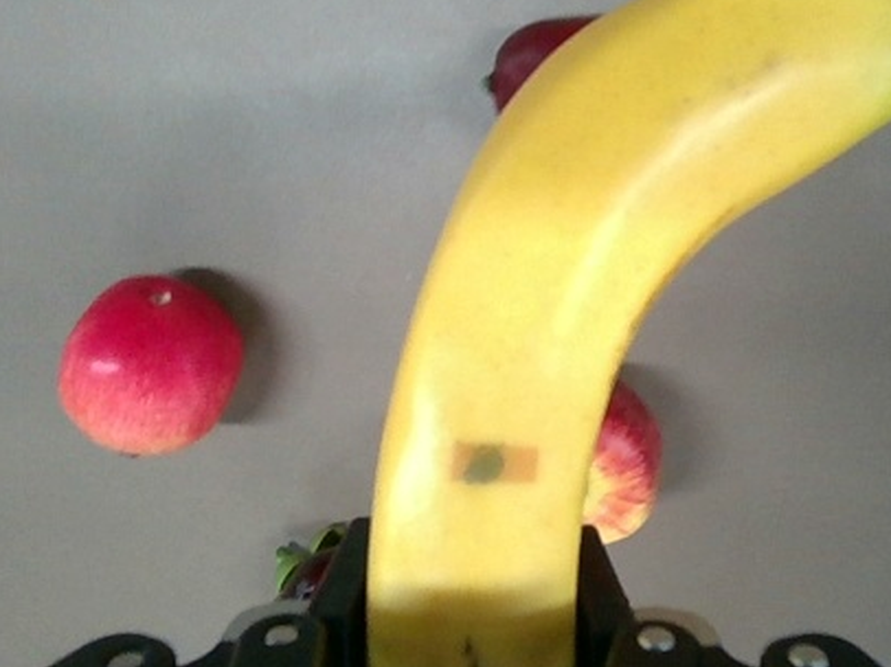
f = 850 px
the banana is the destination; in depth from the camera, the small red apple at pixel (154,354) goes closer
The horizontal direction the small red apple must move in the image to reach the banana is right.
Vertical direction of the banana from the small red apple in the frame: up
